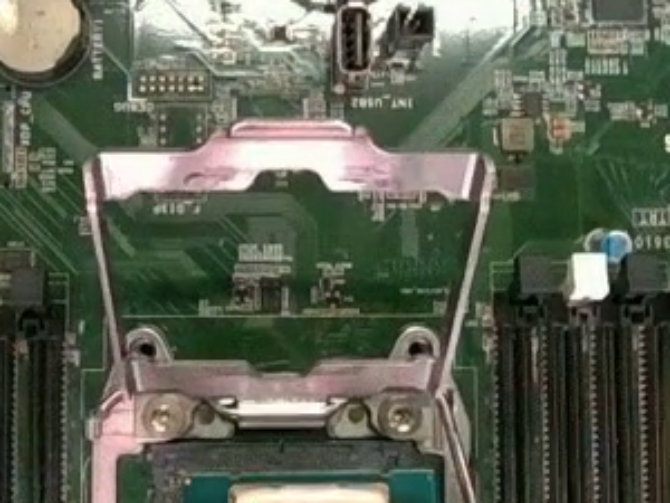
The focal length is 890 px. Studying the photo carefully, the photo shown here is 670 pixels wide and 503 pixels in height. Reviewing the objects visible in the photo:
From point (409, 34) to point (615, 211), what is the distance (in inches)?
2.22

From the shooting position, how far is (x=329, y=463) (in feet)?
0.531

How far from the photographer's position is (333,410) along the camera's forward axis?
17.3 centimetres

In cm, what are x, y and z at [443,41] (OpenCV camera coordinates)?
(2.2, -4.4, 18.8)

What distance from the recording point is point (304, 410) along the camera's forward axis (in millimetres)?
172

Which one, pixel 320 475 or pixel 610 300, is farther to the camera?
pixel 610 300

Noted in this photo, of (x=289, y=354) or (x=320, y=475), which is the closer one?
(x=320, y=475)

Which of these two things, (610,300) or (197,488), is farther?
(610,300)

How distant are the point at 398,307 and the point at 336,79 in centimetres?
4.8

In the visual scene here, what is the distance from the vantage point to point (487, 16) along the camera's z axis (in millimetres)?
189

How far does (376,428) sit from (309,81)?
2.81 inches

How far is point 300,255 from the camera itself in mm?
182

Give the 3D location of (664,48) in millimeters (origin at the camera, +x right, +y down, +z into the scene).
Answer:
(69, -43, 192)

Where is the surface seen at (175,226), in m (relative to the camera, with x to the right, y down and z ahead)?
(-0.033, -0.005, 0.180)

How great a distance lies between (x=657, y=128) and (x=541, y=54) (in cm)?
2.9

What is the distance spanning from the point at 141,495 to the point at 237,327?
0.125 feet

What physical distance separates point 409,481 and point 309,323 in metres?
0.038

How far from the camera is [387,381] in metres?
0.175

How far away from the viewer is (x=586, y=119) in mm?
190

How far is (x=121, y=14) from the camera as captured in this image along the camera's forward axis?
181 mm

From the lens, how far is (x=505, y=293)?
0.603 feet
